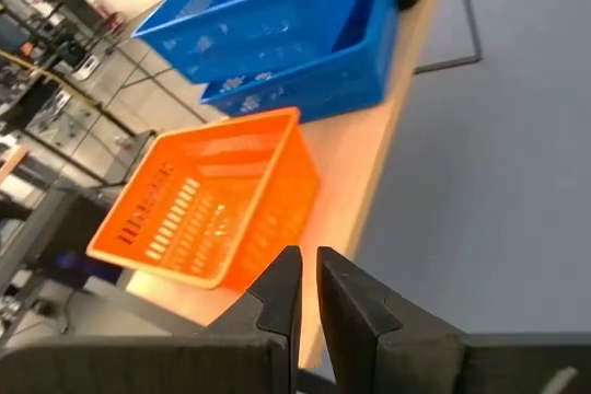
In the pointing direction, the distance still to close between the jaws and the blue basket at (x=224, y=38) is 17 centimeters.
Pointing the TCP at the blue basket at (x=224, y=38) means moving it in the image up.
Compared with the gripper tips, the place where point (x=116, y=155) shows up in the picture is higher.
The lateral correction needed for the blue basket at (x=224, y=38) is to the left.
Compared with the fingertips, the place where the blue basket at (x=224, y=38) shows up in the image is higher.
